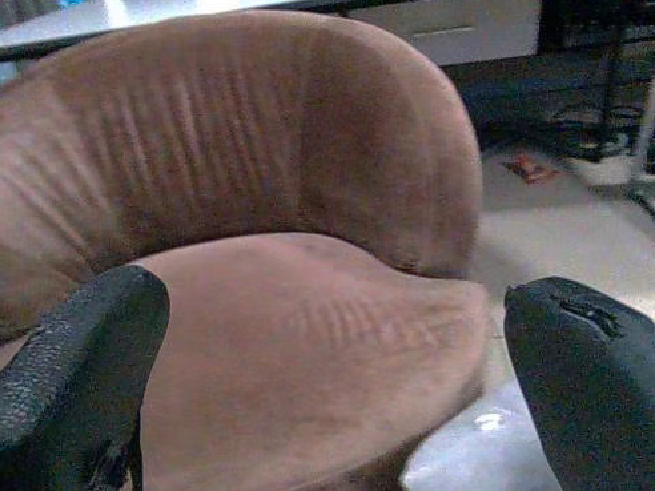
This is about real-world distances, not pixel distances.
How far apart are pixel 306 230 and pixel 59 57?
51.6 cm

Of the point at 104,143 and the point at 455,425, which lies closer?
the point at 455,425

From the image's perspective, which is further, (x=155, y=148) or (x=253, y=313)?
(x=155, y=148)

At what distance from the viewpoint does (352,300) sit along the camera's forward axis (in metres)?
0.744

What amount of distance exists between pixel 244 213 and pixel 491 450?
1.859 ft

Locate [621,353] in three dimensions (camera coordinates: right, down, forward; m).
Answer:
(0.039, 0.014, 0.073)

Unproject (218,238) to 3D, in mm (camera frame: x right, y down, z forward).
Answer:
(-195, -12, 960)

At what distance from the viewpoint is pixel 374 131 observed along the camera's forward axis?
2.567ft

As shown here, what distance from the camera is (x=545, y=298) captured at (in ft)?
0.313

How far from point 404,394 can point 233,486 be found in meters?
0.208

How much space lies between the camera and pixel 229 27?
907 millimetres

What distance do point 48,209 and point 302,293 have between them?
43.4cm

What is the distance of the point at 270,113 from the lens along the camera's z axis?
88.7 cm

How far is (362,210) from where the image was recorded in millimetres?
834

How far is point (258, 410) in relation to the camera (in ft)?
1.968

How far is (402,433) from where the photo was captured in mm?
580

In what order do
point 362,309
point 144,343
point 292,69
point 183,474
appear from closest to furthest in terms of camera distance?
1. point 144,343
2. point 183,474
3. point 362,309
4. point 292,69

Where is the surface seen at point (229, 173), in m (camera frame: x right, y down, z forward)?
(-0.166, -0.122, 0.912)

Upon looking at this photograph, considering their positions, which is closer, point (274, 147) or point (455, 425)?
point (455, 425)

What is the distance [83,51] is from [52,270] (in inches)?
14.89

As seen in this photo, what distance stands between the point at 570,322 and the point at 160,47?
3.093 ft

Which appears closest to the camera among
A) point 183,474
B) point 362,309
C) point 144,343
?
point 144,343

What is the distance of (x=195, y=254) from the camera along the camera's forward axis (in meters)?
0.916
